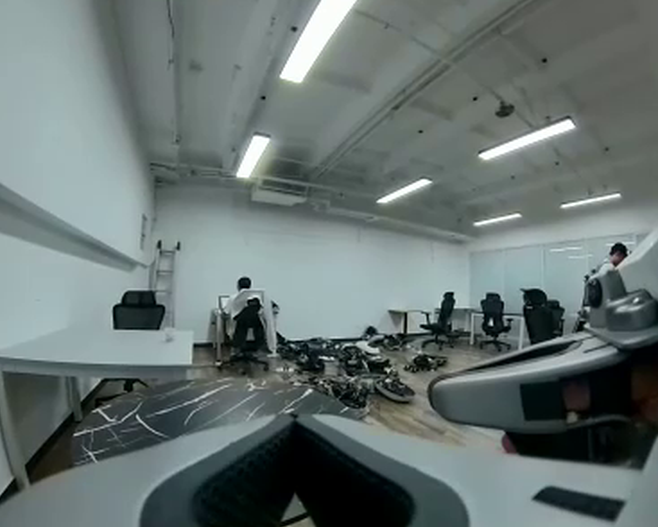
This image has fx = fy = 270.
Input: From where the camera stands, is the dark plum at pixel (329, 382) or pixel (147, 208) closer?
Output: This photo doesn't show any dark plum.
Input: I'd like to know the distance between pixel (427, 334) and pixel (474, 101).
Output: Looks like 4.89 m.
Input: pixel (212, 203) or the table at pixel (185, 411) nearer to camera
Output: Looks like the table at pixel (185, 411).
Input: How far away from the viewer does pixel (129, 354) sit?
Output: The camera is 1.07 m from pixel (129, 354).
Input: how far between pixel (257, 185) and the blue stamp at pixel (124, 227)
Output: I can't find the blue stamp in this picture.
